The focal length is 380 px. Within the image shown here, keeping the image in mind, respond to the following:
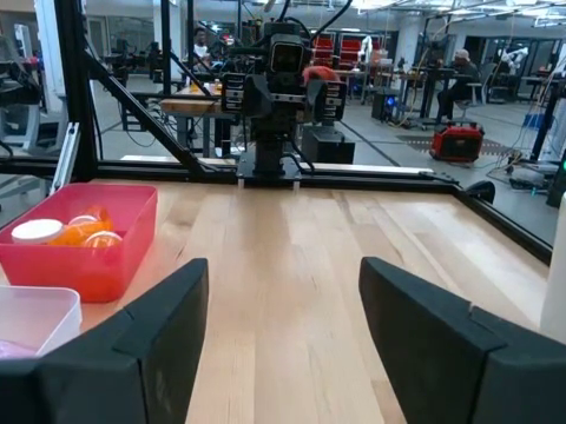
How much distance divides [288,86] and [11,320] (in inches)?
18.04

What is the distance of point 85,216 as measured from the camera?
457 mm

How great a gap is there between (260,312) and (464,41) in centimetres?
503.8

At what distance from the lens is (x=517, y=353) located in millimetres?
59

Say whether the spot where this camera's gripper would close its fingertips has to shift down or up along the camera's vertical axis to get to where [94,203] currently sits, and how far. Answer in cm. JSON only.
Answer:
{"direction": "up", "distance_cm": 3.1}

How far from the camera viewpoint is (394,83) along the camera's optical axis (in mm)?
4866

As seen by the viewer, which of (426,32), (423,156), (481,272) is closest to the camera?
(481,272)

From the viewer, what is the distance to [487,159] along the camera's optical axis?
4.21 metres

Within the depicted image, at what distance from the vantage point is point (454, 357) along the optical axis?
68 mm

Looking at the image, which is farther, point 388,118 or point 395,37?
point 388,118

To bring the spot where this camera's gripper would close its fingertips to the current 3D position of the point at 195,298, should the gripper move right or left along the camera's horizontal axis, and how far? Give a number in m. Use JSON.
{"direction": "left", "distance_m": 0.023}

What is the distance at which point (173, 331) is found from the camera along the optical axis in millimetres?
71

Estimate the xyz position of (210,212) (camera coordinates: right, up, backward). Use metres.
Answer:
(-0.119, -0.001, -0.614)

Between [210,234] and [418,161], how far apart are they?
3422mm

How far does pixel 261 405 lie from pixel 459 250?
39.0cm

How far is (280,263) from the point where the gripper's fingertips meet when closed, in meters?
0.37

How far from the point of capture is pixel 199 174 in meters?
0.75

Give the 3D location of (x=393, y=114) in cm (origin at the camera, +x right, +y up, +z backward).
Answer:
(140.0, 124.5, -493.7)

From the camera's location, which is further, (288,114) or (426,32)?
(426,32)

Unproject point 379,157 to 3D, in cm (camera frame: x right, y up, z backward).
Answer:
(89.3, 51.4, -361.5)

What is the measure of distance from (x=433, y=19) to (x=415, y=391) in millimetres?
5135

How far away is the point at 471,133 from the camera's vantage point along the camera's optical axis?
4.06 meters

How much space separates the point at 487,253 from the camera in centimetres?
55.1

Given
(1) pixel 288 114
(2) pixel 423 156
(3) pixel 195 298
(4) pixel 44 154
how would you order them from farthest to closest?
1. (2) pixel 423 156
2. (4) pixel 44 154
3. (1) pixel 288 114
4. (3) pixel 195 298

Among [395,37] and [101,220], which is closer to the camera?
[101,220]

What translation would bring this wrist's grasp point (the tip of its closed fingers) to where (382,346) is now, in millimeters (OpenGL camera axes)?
(21, -15, 14)

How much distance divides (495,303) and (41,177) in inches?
32.01
